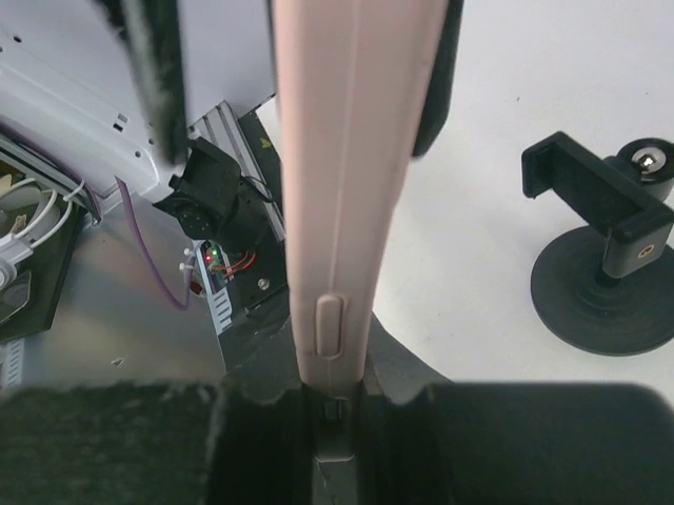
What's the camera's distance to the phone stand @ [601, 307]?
The camera is 0.320 m from the phone stand @ [601, 307].
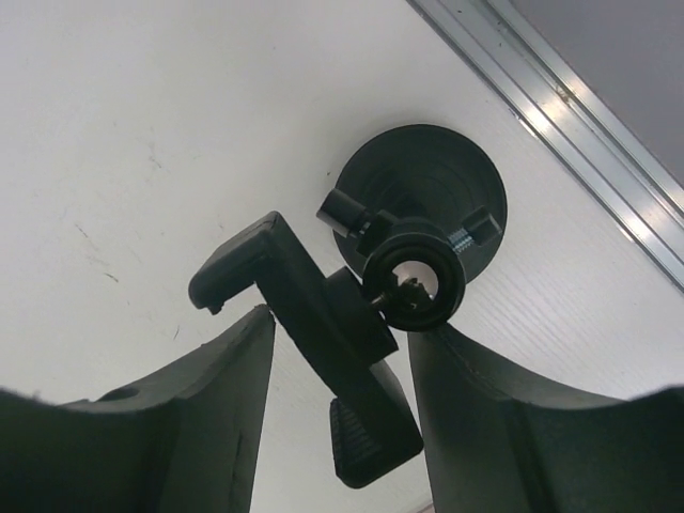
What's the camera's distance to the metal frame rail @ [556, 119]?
The camera is 0.256 m from the metal frame rail @ [556, 119].
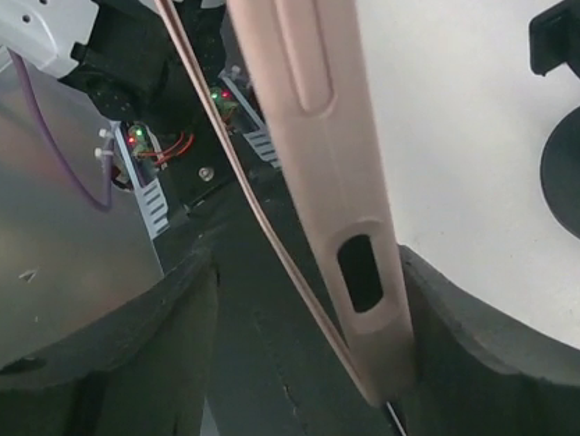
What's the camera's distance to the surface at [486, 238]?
The camera is 0.385 m from the surface at [486, 238].
